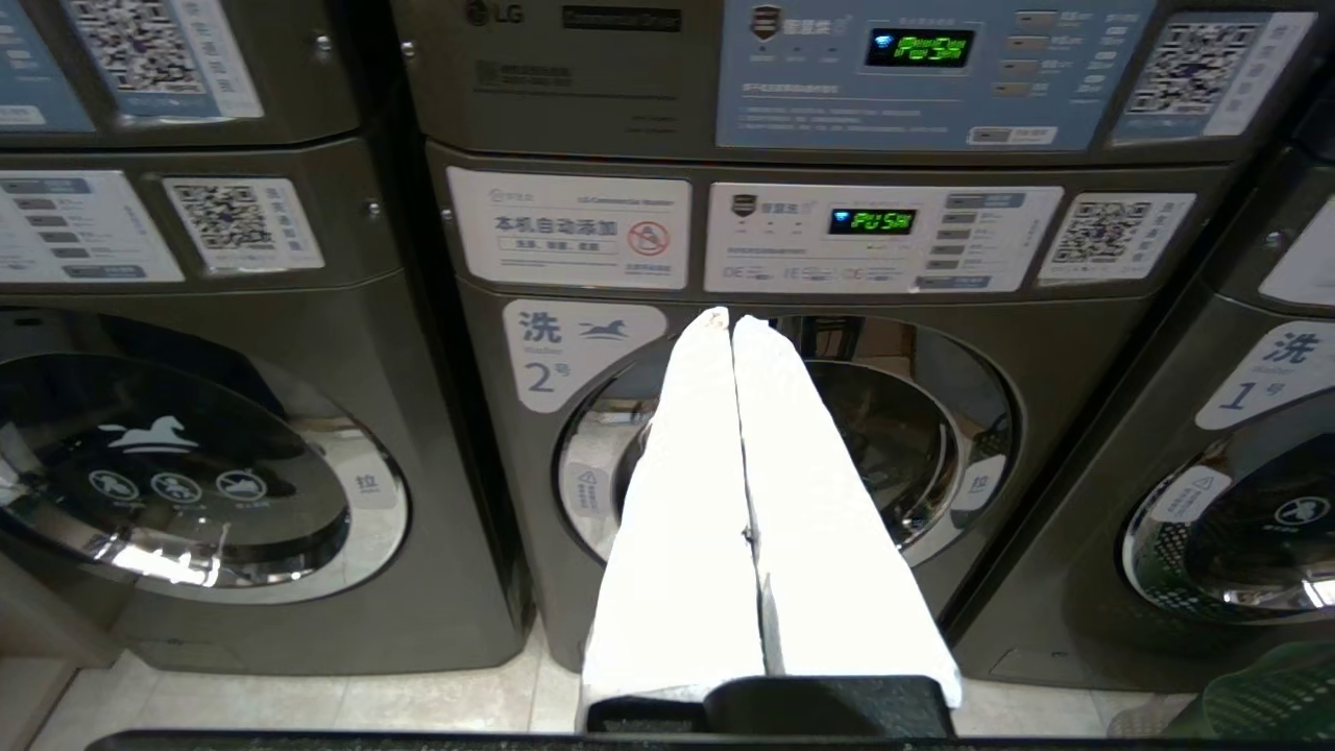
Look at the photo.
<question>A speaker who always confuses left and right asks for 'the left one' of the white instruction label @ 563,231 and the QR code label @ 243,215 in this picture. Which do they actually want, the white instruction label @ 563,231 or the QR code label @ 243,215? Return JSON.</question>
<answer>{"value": "the white instruction label"}</answer>
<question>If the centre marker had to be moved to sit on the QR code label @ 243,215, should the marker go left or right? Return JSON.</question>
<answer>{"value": "left"}</answer>
